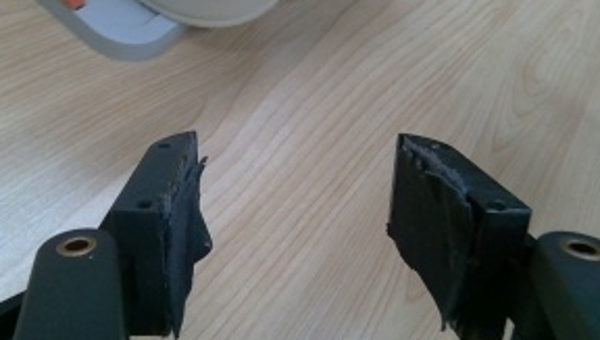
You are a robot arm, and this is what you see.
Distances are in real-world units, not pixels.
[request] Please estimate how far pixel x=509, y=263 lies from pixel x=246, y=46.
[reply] 7.2 inches
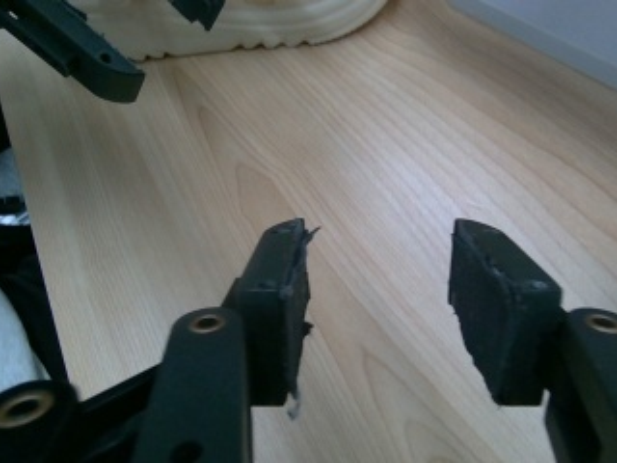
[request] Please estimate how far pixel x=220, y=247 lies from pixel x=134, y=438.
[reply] 6.3 inches
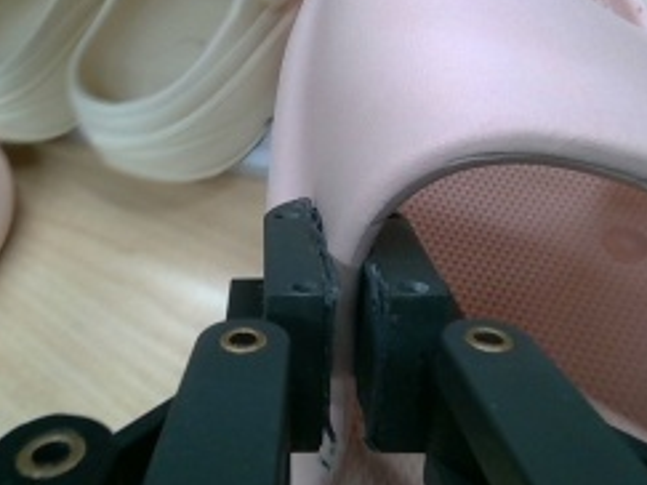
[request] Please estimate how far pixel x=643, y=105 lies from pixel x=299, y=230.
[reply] 2.2 inches
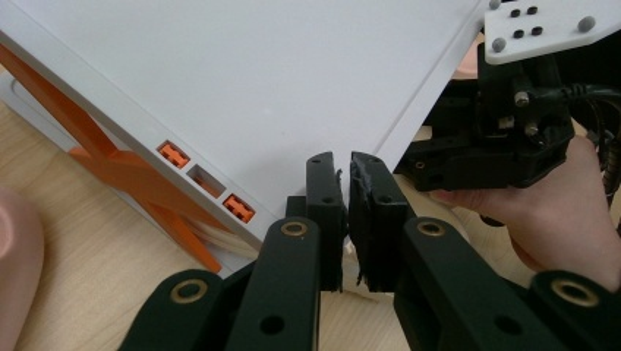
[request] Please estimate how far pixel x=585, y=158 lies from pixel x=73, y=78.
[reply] 9.9 inches
